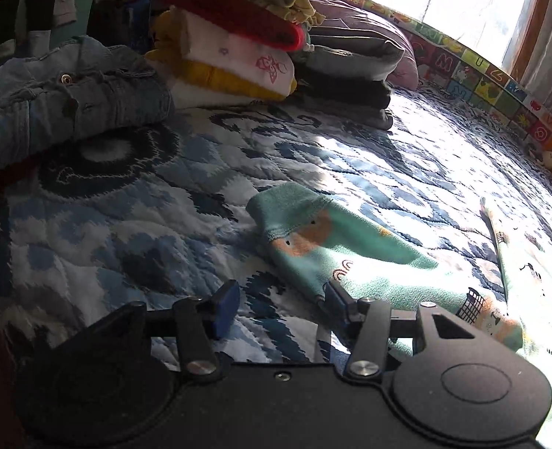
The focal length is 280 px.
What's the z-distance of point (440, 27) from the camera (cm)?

About 113.9 cm.

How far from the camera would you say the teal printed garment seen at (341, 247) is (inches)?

Close to 7.8 in.

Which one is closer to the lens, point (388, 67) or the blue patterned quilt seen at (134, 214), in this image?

The blue patterned quilt seen at (134, 214) is closest.

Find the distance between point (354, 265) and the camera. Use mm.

That's 180 mm.

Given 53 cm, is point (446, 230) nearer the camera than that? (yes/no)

yes

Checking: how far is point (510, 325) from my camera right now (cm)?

Its depth is about 15.5 cm.

